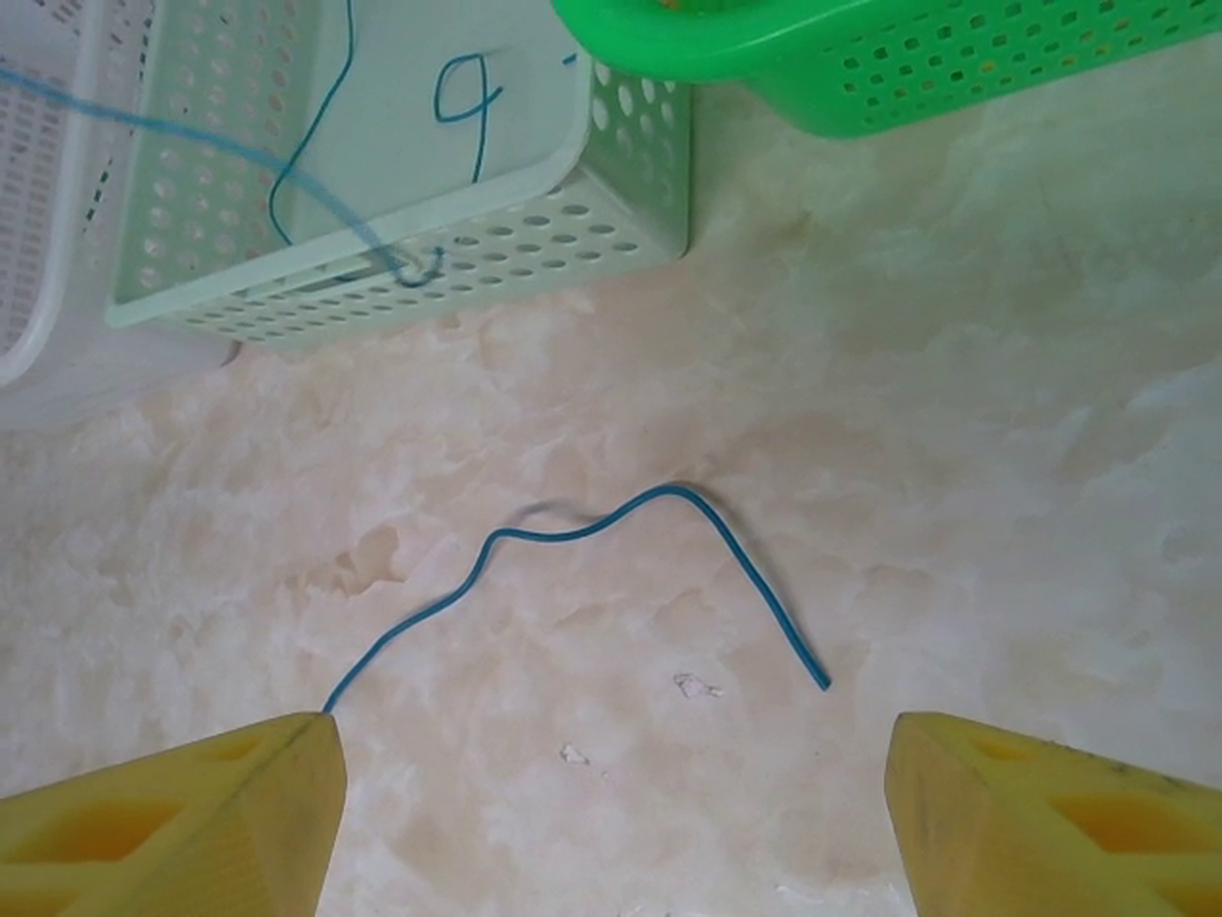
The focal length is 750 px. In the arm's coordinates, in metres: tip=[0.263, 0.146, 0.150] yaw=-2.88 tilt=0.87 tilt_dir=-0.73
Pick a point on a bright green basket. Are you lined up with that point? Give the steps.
Bright green basket: pixel (850, 67)
Going straight down, the gripper lands at: (884, 695)
Offset right in the image ≈ 0.019 m, after correcting for the viewing angle (in raw pixels, the point is left of the landing spot)
Offset up in the image ≈ 0.156 m
Image right, in the arm's axes = (cos(yaw), sin(yaw)) = (cos(-2.88), sin(-2.88)) = (-0.966, -0.259)
Image up, in the arm's axes = (-sin(yaw), cos(yaw)) = (0.259, -0.966)
Move = offset right × image right + offset up × image up = 0.019 × (-0.966, -0.259) + 0.156 × (0.259, -0.966) = (0.022, -0.156) m
Target = tip + move = (0.263, 0.146) + (0.022, -0.156) = (0.285, -0.010) m
Distance to move = √(0.022² + (-0.156)²) = 0.158 m
Lined up (within 0.02 m)? 0.158 ≥ 0.02, so no
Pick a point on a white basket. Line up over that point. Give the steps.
White basket: pixel (579, 195)
Going straight down, the gripper lands at: (884, 695)
Offset right in the image ≈ -0.056 m
Offset up in the image ≈ 0.138 m
Image right, in the arm's axes = (cos(yaw), sin(yaw)) = (cos(-2.88), sin(-2.88)) = (-0.966, -0.259)
Image up, in the arm's axes = (-sin(yaw), cos(yaw)) = (0.259, -0.966)
Move = offset right × image right + offset up × image up = -0.056 × (-0.966, -0.259) + 0.138 × (0.259, -0.966) = (0.090, -0.119) m
Target = tip + move = (0.263, 0.146) + (0.090, -0.119) = (0.353, 0.027) m
Distance to move = √(0.090² + (-0.119)²) = 0.149 m
Lined up already (within 0.02 m)? 0.149 ≥ 0.02, so no
